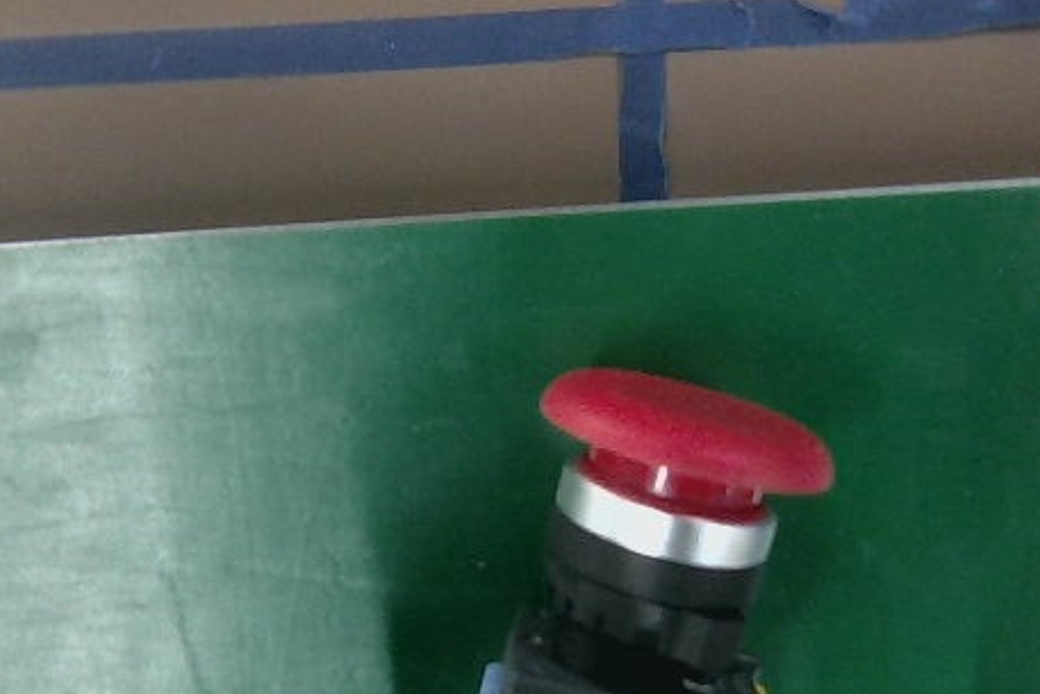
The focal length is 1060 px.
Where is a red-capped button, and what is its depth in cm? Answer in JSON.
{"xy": [670, 440], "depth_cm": 14.5}
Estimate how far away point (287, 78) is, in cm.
22.1
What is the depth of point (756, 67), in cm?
22.0
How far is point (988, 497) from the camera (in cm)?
16.4
